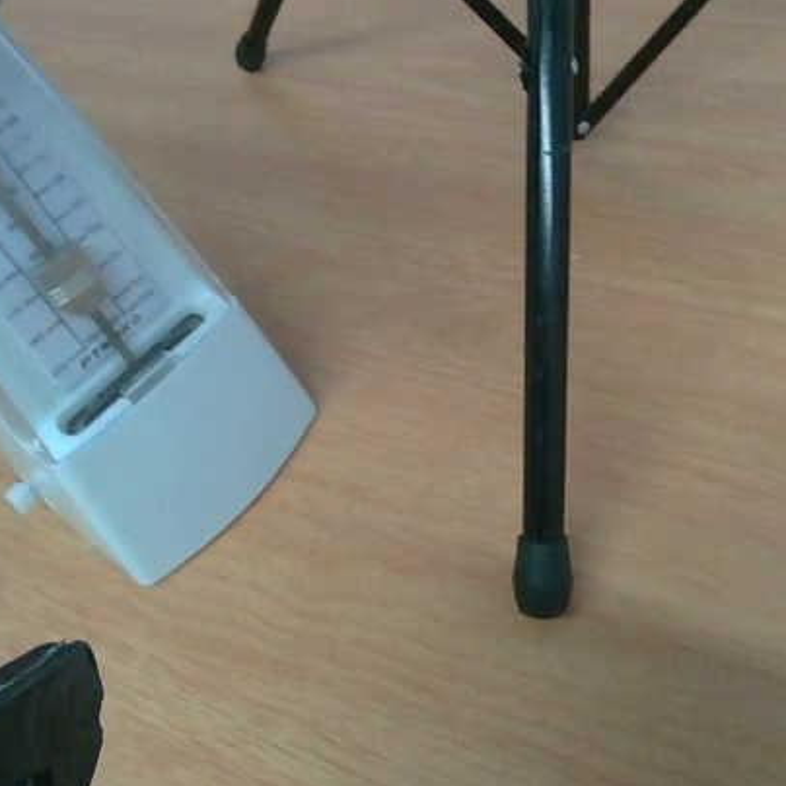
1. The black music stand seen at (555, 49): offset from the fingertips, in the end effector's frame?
1.1 inches to the right; 2.8 inches up; 6.1 inches forward
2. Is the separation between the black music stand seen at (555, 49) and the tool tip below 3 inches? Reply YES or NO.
NO
